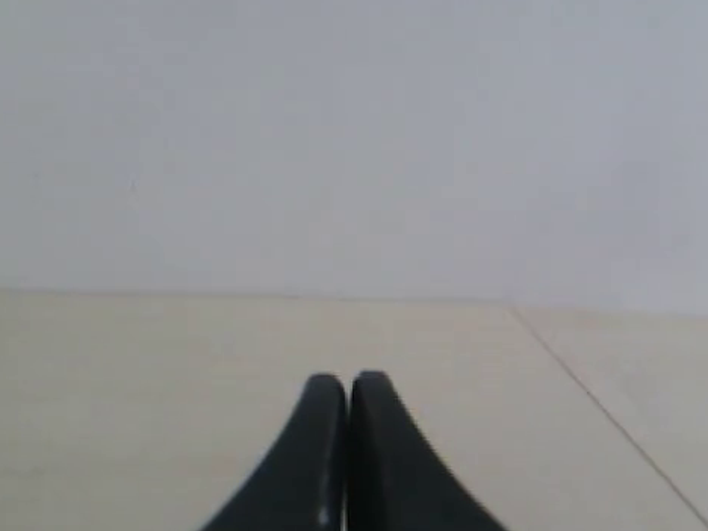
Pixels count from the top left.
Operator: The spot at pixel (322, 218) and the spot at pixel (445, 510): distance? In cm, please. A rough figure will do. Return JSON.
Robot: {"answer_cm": 62}
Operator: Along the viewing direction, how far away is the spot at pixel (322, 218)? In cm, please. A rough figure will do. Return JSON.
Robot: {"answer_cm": 69}
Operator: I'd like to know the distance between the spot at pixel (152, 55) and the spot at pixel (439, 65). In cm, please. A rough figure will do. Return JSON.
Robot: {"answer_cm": 24}
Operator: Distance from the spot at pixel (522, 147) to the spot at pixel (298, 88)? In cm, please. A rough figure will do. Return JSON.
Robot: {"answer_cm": 22}
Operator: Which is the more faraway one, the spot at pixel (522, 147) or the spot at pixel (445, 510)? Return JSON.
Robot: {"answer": "spot at pixel (522, 147)"}
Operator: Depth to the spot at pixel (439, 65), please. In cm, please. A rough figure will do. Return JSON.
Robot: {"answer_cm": 65}
